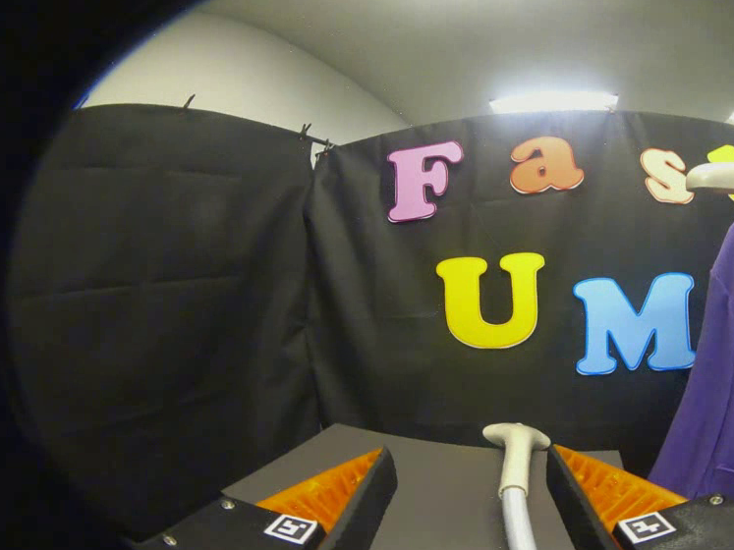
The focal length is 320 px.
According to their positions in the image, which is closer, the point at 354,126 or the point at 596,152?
the point at 596,152

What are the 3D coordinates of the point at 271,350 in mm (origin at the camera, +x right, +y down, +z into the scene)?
(-302, 244, 934)

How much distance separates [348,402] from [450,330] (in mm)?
440

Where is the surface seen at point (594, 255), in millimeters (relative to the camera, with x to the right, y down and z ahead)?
(636, -84, 752)

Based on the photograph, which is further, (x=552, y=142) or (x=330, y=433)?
(x=552, y=142)

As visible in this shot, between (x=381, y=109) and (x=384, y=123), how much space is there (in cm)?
15.8

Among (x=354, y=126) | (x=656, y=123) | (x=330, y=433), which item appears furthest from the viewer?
(x=354, y=126)

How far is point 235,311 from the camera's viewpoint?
875 millimetres

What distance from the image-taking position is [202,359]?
76.5 centimetres

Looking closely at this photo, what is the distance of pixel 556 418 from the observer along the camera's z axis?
0.73 meters

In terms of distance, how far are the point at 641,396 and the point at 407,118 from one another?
117.50 inches

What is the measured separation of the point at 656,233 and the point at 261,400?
4.271ft

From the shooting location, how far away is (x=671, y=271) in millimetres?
606

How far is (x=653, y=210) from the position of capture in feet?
2.17

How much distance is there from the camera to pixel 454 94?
7.472ft

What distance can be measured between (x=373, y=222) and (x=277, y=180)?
1.305ft

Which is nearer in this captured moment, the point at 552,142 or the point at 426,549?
the point at 426,549

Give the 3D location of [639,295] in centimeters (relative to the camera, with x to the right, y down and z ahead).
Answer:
(74.0, 4.0, 65.6)

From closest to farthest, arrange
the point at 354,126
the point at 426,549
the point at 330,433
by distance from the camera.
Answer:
the point at 426,549 → the point at 330,433 → the point at 354,126

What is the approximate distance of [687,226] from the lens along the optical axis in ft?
1.94

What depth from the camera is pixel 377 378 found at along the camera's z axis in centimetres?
95.3

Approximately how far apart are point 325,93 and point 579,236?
179.5 centimetres

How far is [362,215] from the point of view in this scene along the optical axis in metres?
1.08
